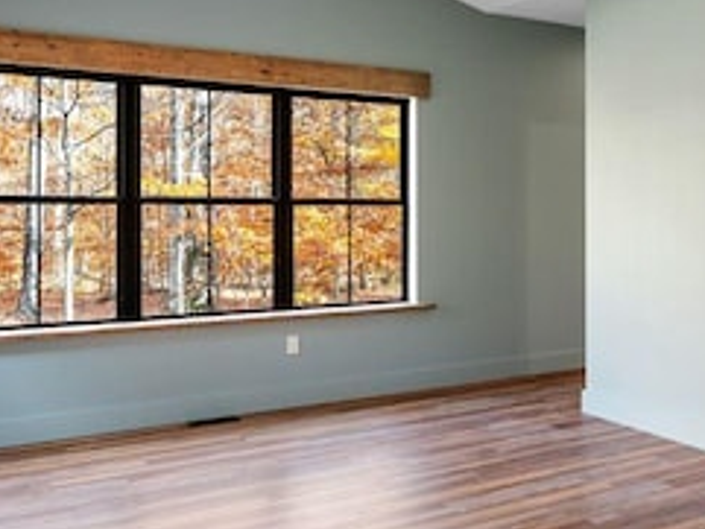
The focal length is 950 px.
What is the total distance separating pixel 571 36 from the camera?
22.3 ft

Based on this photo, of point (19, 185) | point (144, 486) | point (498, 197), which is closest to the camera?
point (144, 486)

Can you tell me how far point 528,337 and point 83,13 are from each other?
354cm

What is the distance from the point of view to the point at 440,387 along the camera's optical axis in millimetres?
6470

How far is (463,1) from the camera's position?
6.35 metres

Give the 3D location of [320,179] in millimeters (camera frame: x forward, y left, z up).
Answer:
(6203, 176, 550)

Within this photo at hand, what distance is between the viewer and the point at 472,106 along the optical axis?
647cm

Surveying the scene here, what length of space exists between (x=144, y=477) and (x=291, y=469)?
648mm

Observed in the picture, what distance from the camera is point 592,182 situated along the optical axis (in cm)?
545

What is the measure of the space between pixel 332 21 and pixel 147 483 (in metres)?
2.92

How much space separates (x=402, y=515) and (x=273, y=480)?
2.64 ft

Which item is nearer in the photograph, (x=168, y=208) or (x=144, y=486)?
(x=144, y=486)

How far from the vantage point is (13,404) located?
547 centimetres

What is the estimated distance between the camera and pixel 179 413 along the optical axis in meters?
5.81

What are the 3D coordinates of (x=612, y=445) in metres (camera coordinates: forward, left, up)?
(4.88, -1.36, -0.94)

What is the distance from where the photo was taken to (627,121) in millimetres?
5135

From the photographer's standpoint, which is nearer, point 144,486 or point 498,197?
point 144,486

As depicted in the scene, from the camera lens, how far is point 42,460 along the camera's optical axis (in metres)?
5.19

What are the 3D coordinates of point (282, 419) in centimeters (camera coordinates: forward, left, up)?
(580, 36, -88)

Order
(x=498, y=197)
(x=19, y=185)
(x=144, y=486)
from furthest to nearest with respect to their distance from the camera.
(x=498, y=197)
(x=19, y=185)
(x=144, y=486)

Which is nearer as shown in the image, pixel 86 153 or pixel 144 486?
pixel 144 486

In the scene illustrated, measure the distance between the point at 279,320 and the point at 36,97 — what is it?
71.5 inches

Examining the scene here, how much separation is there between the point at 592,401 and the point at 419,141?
205 cm
